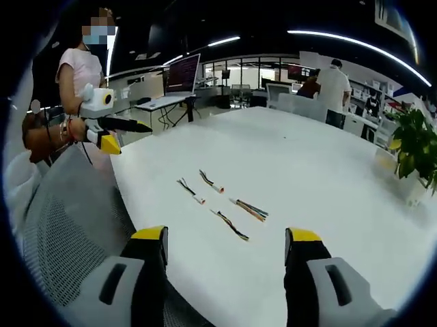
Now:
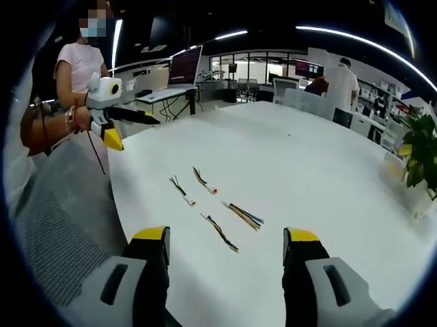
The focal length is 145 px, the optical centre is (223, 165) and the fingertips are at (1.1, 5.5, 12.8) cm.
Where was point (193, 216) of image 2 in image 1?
[203, 213]
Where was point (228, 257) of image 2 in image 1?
[238, 247]
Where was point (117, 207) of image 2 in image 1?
[127, 209]
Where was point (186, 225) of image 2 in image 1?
[197, 221]
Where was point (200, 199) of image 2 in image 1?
[209, 198]
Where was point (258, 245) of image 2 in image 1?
[265, 235]
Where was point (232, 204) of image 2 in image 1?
[238, 200]
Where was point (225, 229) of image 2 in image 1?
[235, 222]
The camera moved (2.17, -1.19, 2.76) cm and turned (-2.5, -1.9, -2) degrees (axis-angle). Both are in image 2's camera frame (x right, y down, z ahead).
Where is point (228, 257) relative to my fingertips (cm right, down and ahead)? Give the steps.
In image 1: (238, 247)
Lens distortion: too large to triangulate
Depth by eye ≈ 17.3 cm
Right of the camera ≈ 0.7 cm
Down from the camera ≈ 13.0 cm
Offset = (right, down, depth) - fingertips = (0.7, 13.0, 17.3) - (1.1, 5.5, 12.8) = (-0.4, 7.5, 4.5) cm
Between the fingers? no
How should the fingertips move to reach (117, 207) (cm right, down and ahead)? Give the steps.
In image 1: (127, 209)
Lens distortion: too large to triangulate
Depth by eye ≈ 23.7 cm
Right of the camera ≈ -22.3 cm
Down from the camera ≈ 8.9 cm
Offset = (right, down, depth) - fingertips = (-22.3, 8.9, 23.7) - (1.1, 5.5, 12.8) = (-23.4, 3.4, 10.9) cm
Between the fingers? no
